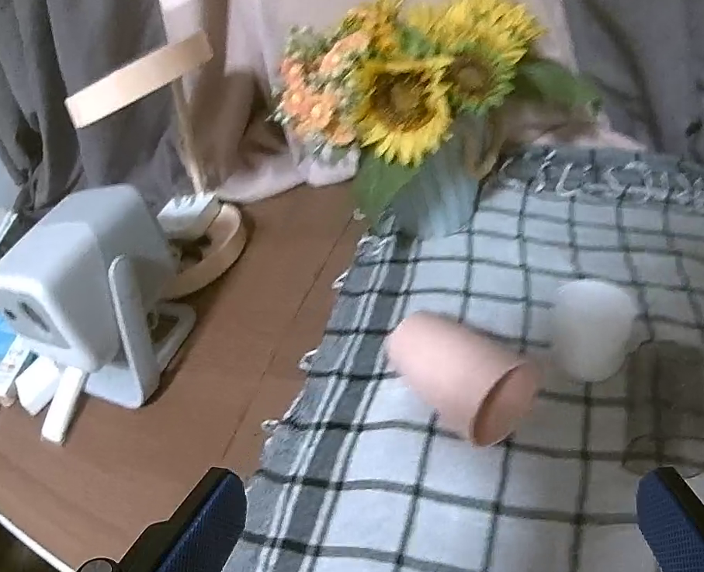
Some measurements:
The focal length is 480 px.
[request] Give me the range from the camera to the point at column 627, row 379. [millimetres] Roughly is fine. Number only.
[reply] 343
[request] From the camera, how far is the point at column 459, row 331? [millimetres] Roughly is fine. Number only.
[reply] 341
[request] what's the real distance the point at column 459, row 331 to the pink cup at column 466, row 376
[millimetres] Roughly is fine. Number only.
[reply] 44
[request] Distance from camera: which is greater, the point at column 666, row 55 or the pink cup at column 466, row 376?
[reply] point at column 666, row 55
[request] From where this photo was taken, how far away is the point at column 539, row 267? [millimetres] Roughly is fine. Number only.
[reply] 469
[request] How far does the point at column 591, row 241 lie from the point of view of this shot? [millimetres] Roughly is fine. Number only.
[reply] 483
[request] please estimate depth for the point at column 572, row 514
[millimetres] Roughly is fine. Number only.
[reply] 274
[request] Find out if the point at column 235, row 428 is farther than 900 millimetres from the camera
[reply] no
